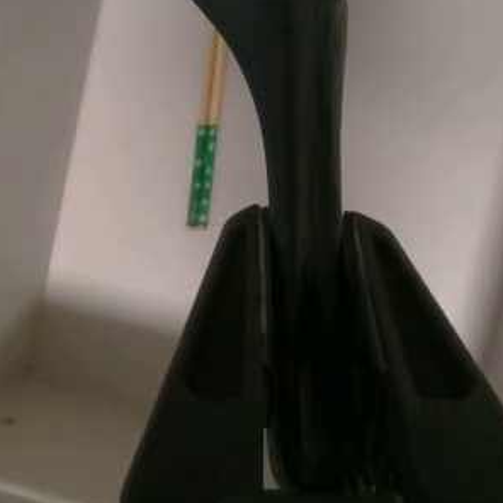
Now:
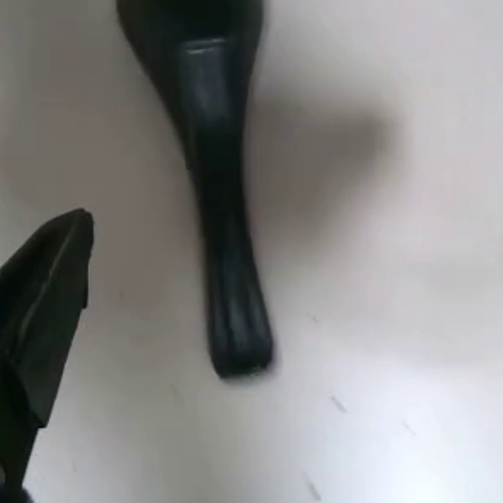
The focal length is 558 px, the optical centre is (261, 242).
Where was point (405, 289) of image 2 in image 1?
[414, 203]
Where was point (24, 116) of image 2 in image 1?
[242, 89]
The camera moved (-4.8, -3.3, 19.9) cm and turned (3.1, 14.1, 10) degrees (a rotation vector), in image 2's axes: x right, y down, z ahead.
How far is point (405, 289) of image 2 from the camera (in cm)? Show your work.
Match in image 1: (414, 203)
Lens distortion: small
Corrected for the turn = (414, 203) rotated by (-3.1, -14.1, -10) degrees = (267, 221)
Parallax in x = 267 − 405 = -138 px
Pixels from centre = 267 − 261 = 6 px
Depth = (focal length × move right − pixels from centre × move ahead) / parallax = (558 × (-4.8) − 6 × 19.9) / (-138) = (-2678.4 − 119.4) / (-138) = -2797.8 / (-138) = 20.3 cm
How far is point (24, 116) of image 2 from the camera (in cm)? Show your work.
Match in image 1: (242, 89)
Lens distortion: small
Corrected for the turn = (242, 89) rotated by (-3.1, -14.1, -10) degrees = (77, 133)
Parallax in x = 77 − 24 = 53 px
Pixels from centre = 77 − 261 = -184 px
Depth = (focal length × move right − pixels from centre × move ahead) / parallax = (558 × (-4.8) − (-184) × 19.9) / 53 = (-2678.4 − (-3661.6)) / 53 = 983.2 / 53 = 18.6 cm
